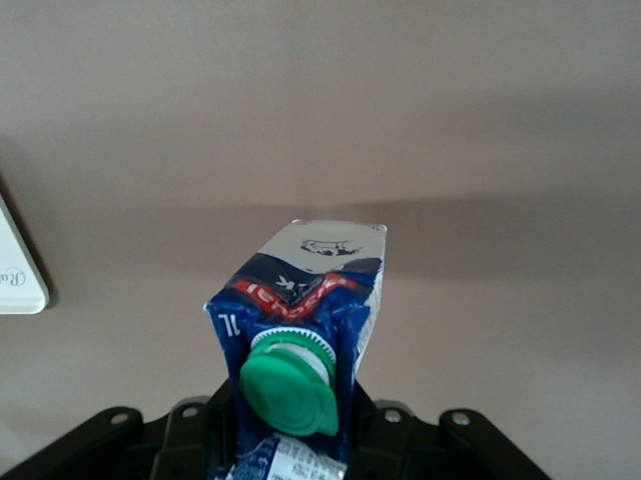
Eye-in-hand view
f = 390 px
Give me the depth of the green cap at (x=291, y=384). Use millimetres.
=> 115 millimetres from the camera.
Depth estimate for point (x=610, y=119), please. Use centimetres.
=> It's 31.8 centimetres away.
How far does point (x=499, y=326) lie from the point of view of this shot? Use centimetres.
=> Roughly 42.5 centimetres.
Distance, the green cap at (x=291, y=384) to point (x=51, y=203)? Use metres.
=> Somewhere around 0.440 metres.
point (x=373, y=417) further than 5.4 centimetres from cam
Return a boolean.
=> True
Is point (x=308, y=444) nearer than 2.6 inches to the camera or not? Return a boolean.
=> False
